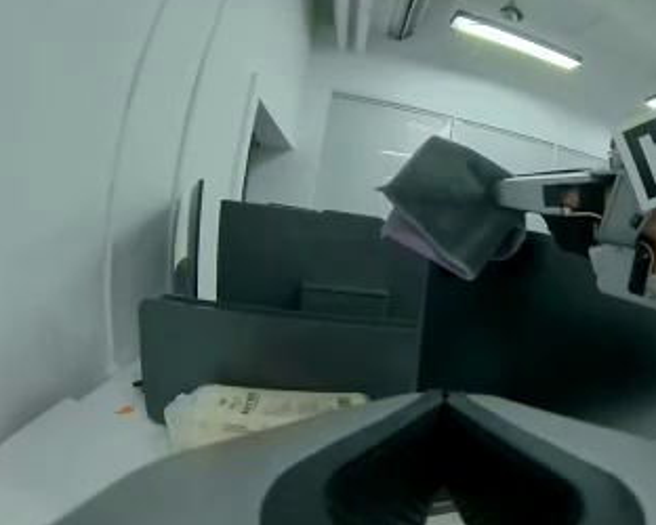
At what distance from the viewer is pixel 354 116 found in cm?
277.3

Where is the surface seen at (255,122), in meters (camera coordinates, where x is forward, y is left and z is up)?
(2.157, 0.535, 0.942)

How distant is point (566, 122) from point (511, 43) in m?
1.427

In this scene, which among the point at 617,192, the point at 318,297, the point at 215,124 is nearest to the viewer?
the point at 617,192

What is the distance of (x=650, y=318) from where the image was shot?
0.296 m

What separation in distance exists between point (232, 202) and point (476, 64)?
3.163 m

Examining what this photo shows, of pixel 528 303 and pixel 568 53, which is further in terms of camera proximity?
pixel 568 53

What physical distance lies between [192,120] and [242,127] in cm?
50.6

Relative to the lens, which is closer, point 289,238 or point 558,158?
point 289,238

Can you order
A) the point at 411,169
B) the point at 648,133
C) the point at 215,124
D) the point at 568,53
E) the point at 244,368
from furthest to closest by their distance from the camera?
the point at 568,53 > the point at 215,124 > the point at 244,368 > the point at 411,169 > the point at 648,133

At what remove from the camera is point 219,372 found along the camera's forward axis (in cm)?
56.0

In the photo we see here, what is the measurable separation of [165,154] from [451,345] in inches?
41.52

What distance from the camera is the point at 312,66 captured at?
2.720 meters

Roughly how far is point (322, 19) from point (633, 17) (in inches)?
116.64

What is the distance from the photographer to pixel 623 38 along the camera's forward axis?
188.5 centimetres

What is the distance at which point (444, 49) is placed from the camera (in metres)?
2.616

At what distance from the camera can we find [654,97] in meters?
1.778

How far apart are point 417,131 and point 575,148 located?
187.1cm

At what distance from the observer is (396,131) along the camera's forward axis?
9.069 feet

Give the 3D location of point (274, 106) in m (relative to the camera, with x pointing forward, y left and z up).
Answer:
(2.021, 0.393, 1.008)

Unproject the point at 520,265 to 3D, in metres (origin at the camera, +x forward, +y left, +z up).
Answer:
(0.292, -0.199, -0.006)

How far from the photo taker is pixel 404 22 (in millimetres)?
2350

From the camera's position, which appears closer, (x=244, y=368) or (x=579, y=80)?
(x=244, y=368)
